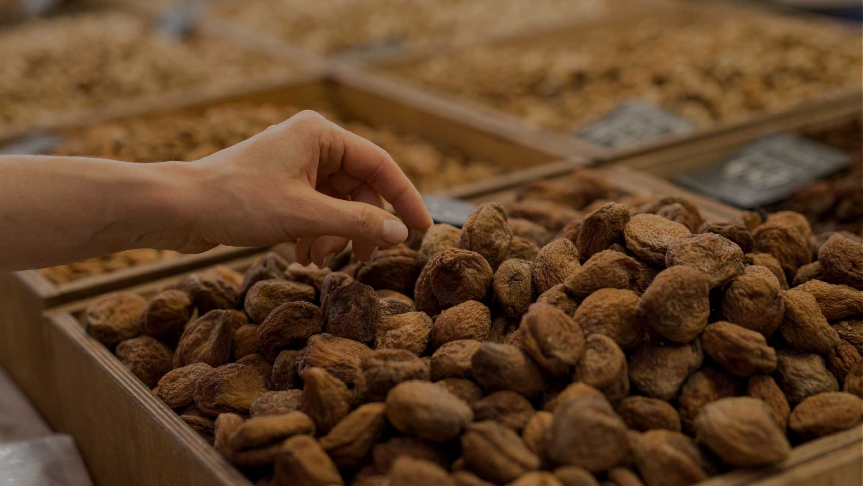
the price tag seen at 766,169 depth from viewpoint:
96.4 cm
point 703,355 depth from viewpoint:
60.4 cm
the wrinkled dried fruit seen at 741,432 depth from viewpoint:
55.5 cm
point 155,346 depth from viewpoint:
70.4 cm
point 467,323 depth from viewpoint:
62.9 cm
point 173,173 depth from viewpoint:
62.2 cm
